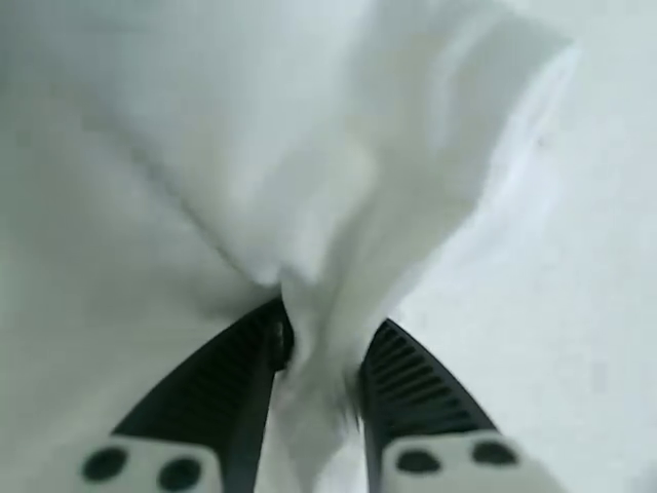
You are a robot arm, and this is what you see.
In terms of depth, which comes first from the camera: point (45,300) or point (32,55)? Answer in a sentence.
Point (32,55) is closer to the camera.
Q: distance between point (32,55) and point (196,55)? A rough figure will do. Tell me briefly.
Somewhere around 4 centimetres.
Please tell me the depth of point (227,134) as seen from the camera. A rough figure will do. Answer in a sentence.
It's 11 centimetres away.
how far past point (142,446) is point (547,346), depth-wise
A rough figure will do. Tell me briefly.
Approximately 6 centimetres.
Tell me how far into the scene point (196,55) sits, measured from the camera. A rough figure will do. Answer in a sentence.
It's 10 centimetres away.
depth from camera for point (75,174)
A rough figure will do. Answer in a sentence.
It's roughly 11 centimetres from the lens.
